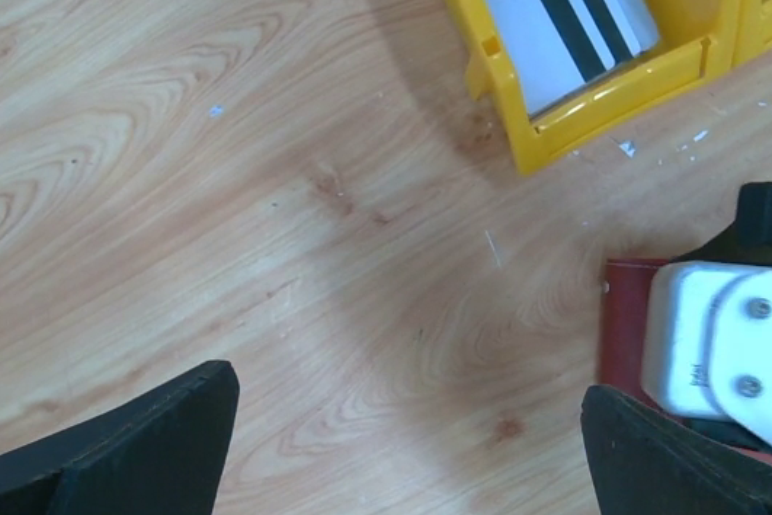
Where's the yellow bin located at column 734, row 3 relative to the claw, left or right?
right
How far in front of the tool tip does the yellow bin located at column 734, row 3 sit along the tool axis, ignoring sideways offset, in centimetres?
21.1
